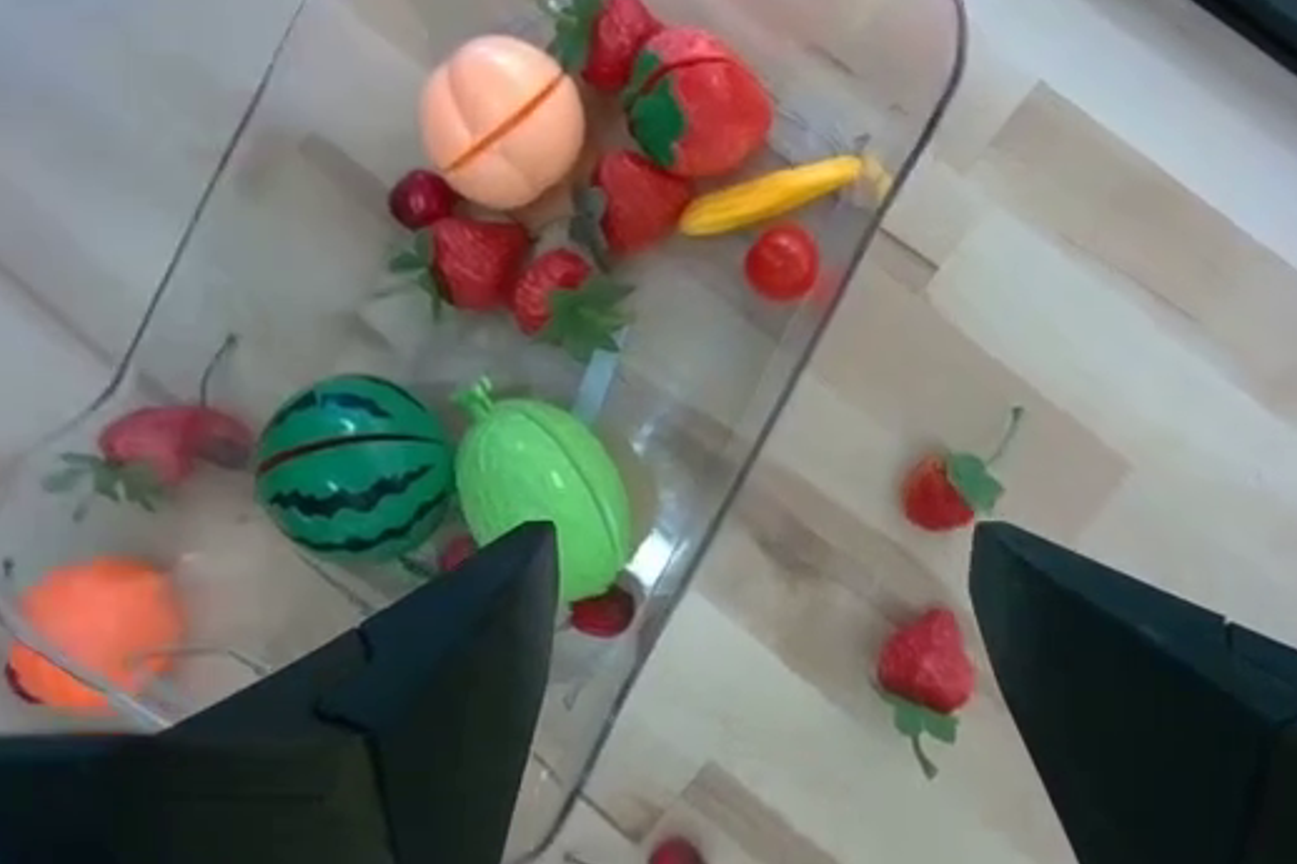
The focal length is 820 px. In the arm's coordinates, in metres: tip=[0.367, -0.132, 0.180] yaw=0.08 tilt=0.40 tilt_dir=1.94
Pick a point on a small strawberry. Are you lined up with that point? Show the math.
Small strawberry: at (922, 669)
Going straight down, the gripper lands at: (804, 483)
Offset right in the picture ≈ 0.039 m
Offset up in the picture ≈ -0.059 m
Picture right, in the arm's axes = (cos(yaw), sin(yaw)) = (cos(0.08), sin(0.08)) = (0.997, 0.080)
Picture up, in the arm's axes = (-sin(yaw), cos(yaw)) = (-0.080, 0.997)
Move = offset right * picture right + offset up * picture up = 0.039 * (0.997, 0.080) + (-0.059) * (-0.080, 0.997) = (0.044, -0.056) m
Goal = tip + move = (0.367, -0.132) + (0.044, -0.056) = (0.411, -0.188) m
Distance to move = sqrt(0.044^2 + (-0.056)^2) = 0.071 m
Lined up (within 0.02 m)? 0.071 >= 0.02, so no
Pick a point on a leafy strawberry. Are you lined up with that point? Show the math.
Leafy strawberry: at (572, 311)
Going straight down, the gripper lands at: (804, 483)
Offset right in the picture ≈ -0.079 m
Offset up in the picture ≈ 0.058 m
Picture right, in the arm's axes = (cos(yaw), sin(yaw)) = (cos(0.08), sin(0.08)) = (0.997, 0.080)
Picture up, in the arm's axes = (-sin(yaw), cos(yaw)) = (-0.080, 0.997)
Move = offset right * picture right + offset up * picture up = -0.079 * (0.997, 0.080) + 0.058 * (-0.080, 0.997) = (-0.083, 0.052) m
Goal = tip + move = (0.367, -0.132) + (-0.083, 0.052) = (0.284, -0.080) m
Distance to move = sqrt((-0.083)^2 + 0.052^2) = 0.098 m
Lined up (within 0.02 m)? 0.098 >= 0.02, so no
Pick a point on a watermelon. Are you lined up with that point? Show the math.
Watermelon: at (354, 447)
Going straight down, the gripper lands at: (804, 483)
Offset right in the picture ≈ -0.133 m
Offset up in the picture ≈ 0.013 m
Picture right, in the arm's axes = (cos(yaw), sin(yaw)) = (cos(0.08), sin(0.08)) = (0.997, 0.080)
Picture up, in the arm's axes = (-sin(yaw), cos(yaw)) = (-0.080, 0.997)
Move = offset right * picture right + offset up * picture up = -0.133 * (0.997, 0.080) + 0.013 * (-0.080, 0.997) = (-0.134, 0.002) m
Goal = tip + move = (0.367, -0.132) + (-0.134, 0.002) = (0.233, -0.130) m
Distance to move = sqrt((-0.134)^2 + 0.002^2) = 0.134 m
Lined up (within 0.02 m)? 0.134 >= 0.02, so no
